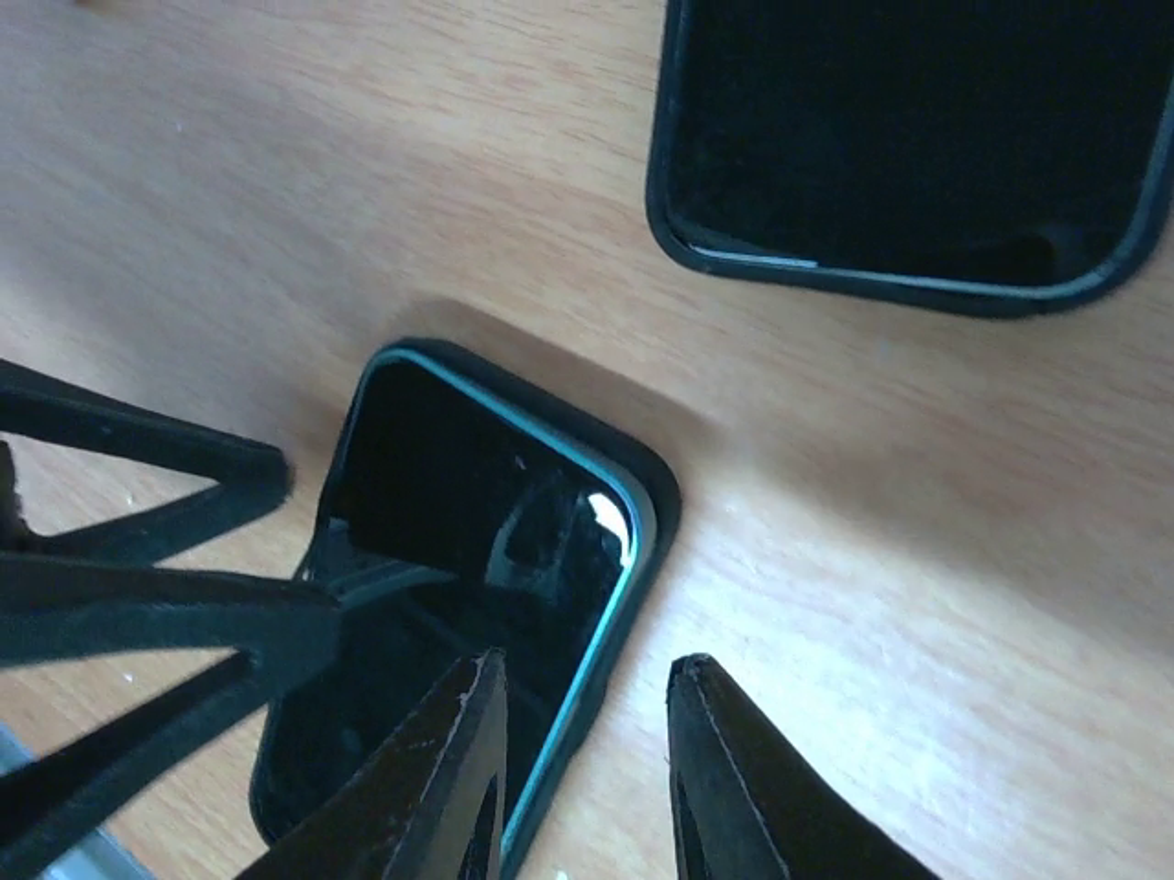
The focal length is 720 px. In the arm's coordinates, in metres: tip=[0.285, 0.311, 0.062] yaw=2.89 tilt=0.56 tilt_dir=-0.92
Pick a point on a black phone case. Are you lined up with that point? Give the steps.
Black phone case: at (626, 450)
Going straight down, the gripper lands at: (705, 580)
Gap right in the picture ≈ -0.015 m
Gap up in the picture ≈ 0.026 m
Picture right, in the arm's axes = (cos(yaw), sin(yaw)) = (cos(2.89), sin(2.89)) = (-0.969, 0.249)
Picture up, in the arm's axes = (-sin(yaw), cos(yaw)) = (-0.249, -0.969)
Move = gap right × picture right + gap up × picture up = -0.015 × (-0.969, 0.249) + 0.026 × (-0.249, -0.969) = (0.008, -0.029) m
Target = tip + move = (0.285, 0.311) + (0.008, -0.029) = (0.293, 0.282) m
Length of the move = √(0.008² + (-0.029)²) = 0.030 m
Lined up (within 0.02 m)? 0.030 ≥ 0.02, so no
